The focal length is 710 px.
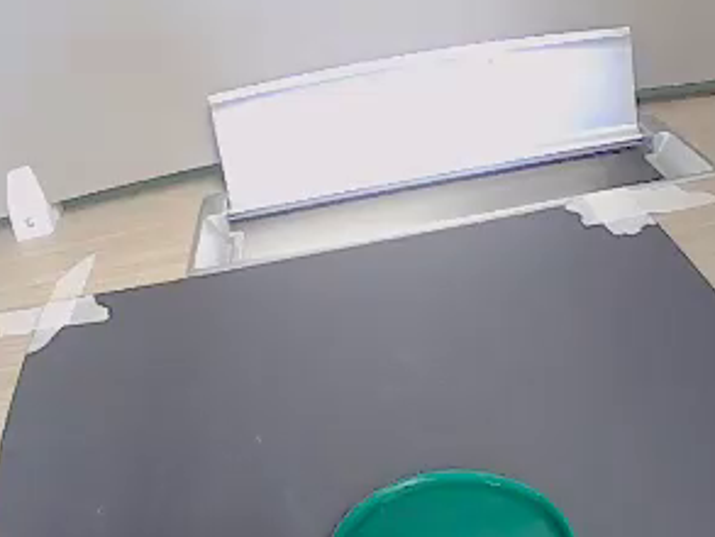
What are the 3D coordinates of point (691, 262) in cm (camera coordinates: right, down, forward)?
(17.8, -0.1, 34.1)

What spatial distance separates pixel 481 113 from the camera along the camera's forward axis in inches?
19.20

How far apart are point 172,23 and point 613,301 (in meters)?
0.349

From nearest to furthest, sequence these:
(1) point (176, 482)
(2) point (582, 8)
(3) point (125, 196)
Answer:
1. (1) point (176, 482)
2. (2) point (582, 8)
3. (3) point (125, 196)

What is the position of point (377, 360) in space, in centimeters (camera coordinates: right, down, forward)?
(0.9, 4.3, 32.6)

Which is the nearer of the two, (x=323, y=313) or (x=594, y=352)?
(x=594, y=352)

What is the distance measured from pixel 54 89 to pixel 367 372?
343 millimetres

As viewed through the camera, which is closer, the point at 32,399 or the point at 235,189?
the point at 32,399

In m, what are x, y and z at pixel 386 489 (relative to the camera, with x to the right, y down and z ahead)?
(0.008, 0.084, 0.249)

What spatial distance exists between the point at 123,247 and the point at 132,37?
153mm

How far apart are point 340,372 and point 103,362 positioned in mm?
143

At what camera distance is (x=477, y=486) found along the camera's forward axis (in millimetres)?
245

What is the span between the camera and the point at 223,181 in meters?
0.527

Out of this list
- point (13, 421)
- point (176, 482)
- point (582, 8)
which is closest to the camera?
point (176, 482)

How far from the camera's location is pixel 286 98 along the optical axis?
1.581 ft

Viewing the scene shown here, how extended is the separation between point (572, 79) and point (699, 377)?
28.4cm

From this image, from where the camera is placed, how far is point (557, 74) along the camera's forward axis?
479mm

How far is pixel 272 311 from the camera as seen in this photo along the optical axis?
373mm

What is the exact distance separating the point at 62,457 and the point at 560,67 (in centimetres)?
43.3

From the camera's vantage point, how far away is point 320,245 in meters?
0.431

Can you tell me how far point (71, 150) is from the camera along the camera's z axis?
49.4 centimetres

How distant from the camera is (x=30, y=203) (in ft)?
1.653
